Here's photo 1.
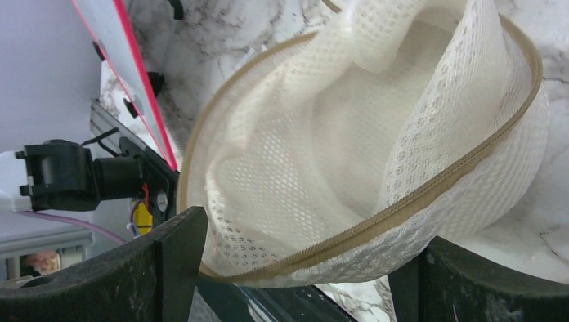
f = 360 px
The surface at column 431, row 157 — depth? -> roughly 0.102 meters
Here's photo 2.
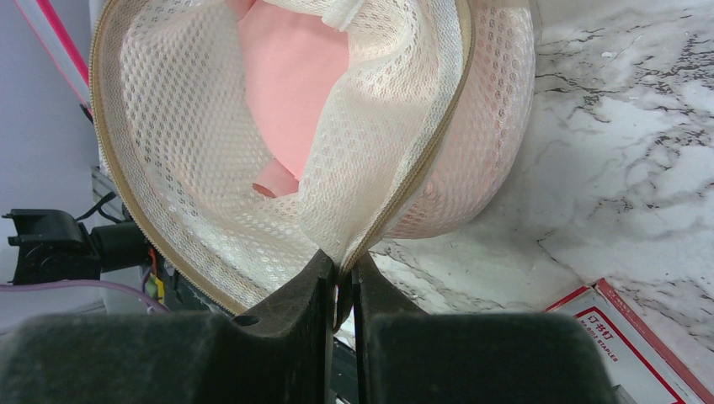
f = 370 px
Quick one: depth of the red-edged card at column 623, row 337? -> roughly 0.142 meters
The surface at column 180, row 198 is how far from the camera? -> roughly 0.162 meters
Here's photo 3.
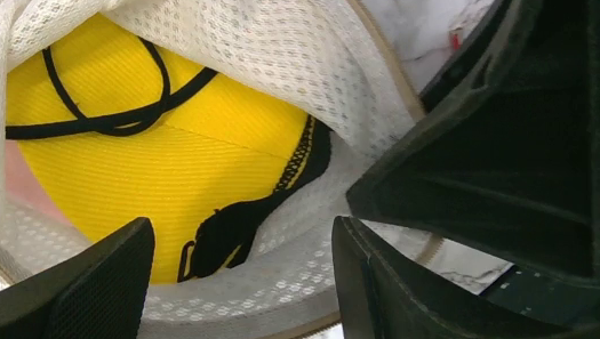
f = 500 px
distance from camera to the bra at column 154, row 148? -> roughly 0.188 meters
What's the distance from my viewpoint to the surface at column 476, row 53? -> roughly 0.146 meters
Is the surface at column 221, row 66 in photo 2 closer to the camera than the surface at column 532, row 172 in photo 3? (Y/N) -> N
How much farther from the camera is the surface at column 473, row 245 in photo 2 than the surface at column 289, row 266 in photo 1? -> 0.099 meters
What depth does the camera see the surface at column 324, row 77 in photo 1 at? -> roughly 0.171 meters
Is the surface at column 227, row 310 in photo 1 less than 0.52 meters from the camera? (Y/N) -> Y
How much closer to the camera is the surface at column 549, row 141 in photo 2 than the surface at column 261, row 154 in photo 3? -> 0.027 meters
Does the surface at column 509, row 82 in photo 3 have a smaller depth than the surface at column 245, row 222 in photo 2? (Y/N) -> Y
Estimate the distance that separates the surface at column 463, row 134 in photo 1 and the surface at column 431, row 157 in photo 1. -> roughly 0.014 meters
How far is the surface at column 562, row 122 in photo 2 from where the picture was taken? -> roughly 0.160 meters
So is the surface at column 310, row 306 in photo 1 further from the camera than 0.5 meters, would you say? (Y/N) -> N
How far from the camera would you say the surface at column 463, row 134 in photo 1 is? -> roughly 0.105 meters
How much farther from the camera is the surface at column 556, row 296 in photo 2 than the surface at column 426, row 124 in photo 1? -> 0.071 meters
